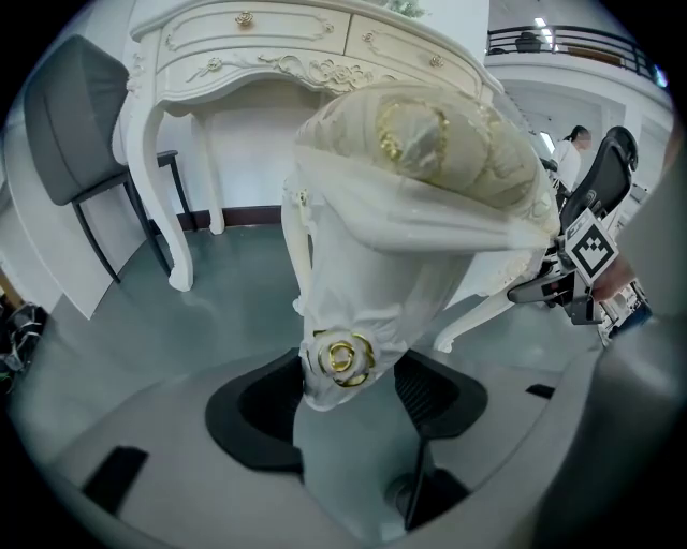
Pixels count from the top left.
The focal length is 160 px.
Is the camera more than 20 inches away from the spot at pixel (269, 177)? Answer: Yes.
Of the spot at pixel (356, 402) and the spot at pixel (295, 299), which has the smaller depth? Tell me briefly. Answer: The spot at pixel (356, 402) is closest.
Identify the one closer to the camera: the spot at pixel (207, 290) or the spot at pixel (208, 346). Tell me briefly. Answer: The closer one is the spot at pixel (208, 346).
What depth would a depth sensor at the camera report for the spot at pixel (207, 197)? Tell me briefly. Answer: Roughly 21.9 inches.
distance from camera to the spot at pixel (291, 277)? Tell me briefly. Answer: Around 21.4 inches.
